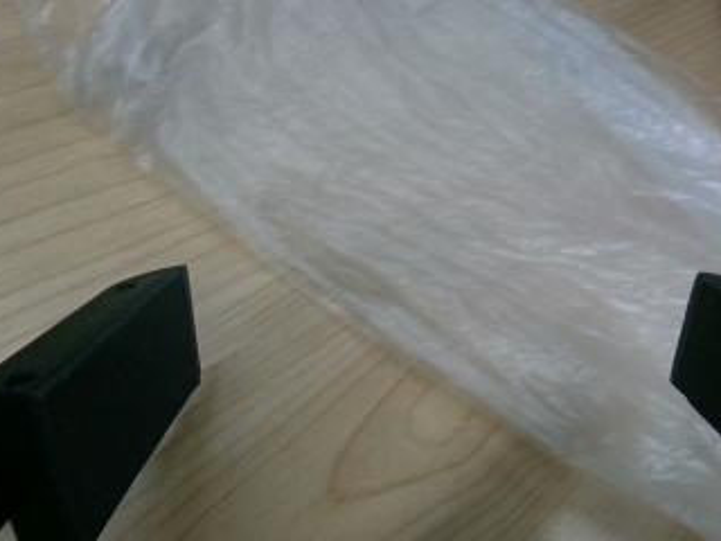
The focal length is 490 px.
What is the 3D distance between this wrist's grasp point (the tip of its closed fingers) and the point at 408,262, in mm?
16

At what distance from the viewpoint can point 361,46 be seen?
0.546 feet

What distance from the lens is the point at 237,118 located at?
14.2 cm

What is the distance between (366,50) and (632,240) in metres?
0.10

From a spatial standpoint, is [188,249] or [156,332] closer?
[156,332]

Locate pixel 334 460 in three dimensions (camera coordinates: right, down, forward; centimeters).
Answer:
(-0.5, 3.9, 9.9)

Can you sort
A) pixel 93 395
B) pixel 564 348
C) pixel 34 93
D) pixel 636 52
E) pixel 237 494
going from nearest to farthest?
pixel 93 395
pixel 237 494
pixel 564 348
pixel 34 93
pixel 636 52

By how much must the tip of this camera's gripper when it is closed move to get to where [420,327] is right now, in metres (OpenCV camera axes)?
(-0.002, 0.006, 0.003)

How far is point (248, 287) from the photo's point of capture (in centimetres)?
11.6

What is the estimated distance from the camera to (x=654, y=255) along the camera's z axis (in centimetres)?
13.6

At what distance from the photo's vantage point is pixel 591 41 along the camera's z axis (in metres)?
0.19

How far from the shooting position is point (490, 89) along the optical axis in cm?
16.4

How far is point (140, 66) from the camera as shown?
148 millimetres

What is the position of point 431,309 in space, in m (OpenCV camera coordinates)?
(0.017, 0.010, 0.118)

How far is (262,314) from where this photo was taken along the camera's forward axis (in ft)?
0.37

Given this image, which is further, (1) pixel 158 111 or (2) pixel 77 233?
(1) pixel 158 111

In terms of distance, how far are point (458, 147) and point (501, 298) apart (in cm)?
5.2

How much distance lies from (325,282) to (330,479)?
4.4cm

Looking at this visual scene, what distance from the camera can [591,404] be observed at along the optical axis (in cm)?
10.8

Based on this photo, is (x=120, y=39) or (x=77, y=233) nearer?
(x=77, y=233)

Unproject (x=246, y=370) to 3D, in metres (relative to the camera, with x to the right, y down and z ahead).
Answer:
(-0.024, 0.021, 0.106)

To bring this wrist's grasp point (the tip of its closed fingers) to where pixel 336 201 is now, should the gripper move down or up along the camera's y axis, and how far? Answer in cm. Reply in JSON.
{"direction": "up", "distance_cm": 2.6}

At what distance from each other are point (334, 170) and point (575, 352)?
0.08 m

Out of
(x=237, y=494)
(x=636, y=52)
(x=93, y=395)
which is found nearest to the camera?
(x=93, y=395)

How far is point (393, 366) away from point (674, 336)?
7.6cm

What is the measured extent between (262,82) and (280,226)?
0.05 metres

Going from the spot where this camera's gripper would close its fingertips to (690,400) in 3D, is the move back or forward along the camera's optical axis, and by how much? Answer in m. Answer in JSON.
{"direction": "back", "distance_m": 0.031}
